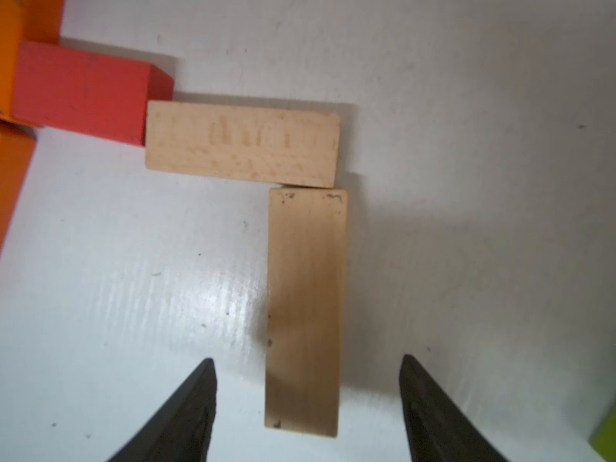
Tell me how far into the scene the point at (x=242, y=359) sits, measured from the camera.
That's 11.7 cm.

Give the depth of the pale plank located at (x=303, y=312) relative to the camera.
It's roughly 9.4 cm from the lens.

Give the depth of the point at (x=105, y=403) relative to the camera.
It's about 12.3 cm away.

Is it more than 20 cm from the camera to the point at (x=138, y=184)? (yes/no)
no

